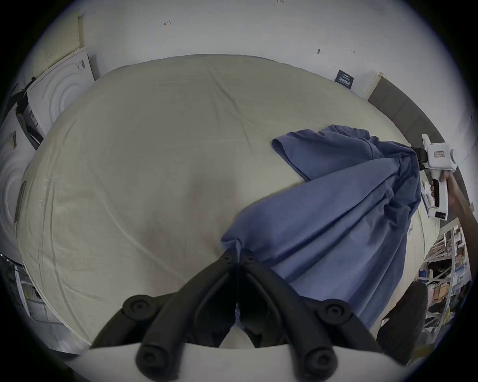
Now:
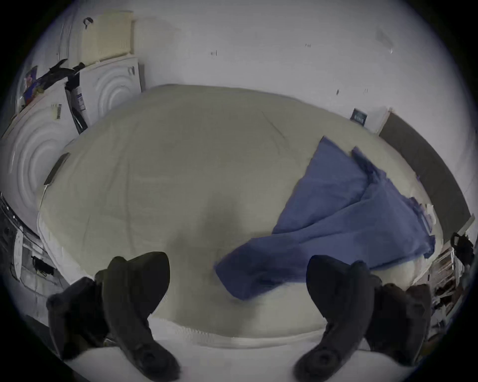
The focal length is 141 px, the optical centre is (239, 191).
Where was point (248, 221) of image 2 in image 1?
[135, 265]
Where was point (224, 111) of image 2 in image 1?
[158, 84]
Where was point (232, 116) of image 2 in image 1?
[164, 88]
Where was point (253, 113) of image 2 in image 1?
[196, 77]
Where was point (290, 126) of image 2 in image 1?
[244, 87]
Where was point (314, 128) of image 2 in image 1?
[282, 87]
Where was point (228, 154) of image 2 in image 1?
[131, 148]
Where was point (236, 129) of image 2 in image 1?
[158, 105]
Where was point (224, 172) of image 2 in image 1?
[118, 182]
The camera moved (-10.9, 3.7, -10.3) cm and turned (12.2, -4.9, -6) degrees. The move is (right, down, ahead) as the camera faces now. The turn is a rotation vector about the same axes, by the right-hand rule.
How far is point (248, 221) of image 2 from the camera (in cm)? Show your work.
In image 1: (135, 265)
Lens distortion: too large to triangulate
Depth by eye ≈ 19.2 cm
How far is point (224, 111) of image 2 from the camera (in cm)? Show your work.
In image 1: (158, 84)
Lens distortion: too large to triangulate
Depth by eye ≈ 43.7 cm
